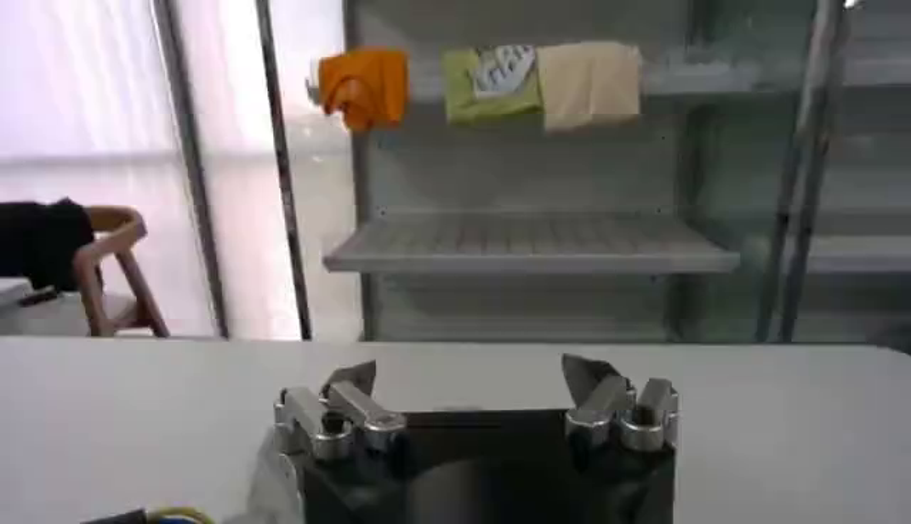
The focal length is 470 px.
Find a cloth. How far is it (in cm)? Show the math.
Position in the image: (590, 73)
Endpoints: (542, 89), (639, 79)
Apparent size = √((639 − 542)² + (89 − 79)²) = 98 px
True size ≈ 18.6 cm
Distance = focal length × true size / apparent size = 470 × 18.6 / 98 = 89.2 cm
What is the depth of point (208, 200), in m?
1.715
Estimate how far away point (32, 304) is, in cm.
152.3
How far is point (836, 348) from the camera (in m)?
0.477
